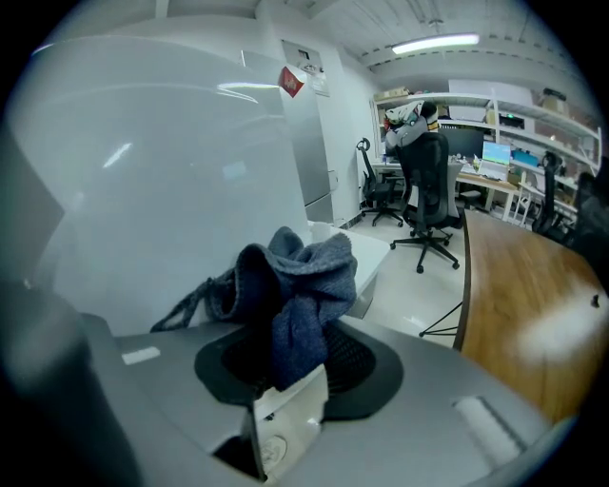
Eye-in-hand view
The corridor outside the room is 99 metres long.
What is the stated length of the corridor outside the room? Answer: The stated length of the corridor is 99 metres.
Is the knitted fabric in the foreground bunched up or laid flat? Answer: The knitted fabric is bunched up.
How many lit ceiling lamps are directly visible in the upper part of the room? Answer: One lit ceiling lamp is directly visible.
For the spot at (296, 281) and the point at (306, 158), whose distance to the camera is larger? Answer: point at (306, 158)
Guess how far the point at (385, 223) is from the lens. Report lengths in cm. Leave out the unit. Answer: 178.9
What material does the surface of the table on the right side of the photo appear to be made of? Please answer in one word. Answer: Wood
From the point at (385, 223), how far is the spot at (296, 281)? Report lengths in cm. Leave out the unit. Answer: 206.1
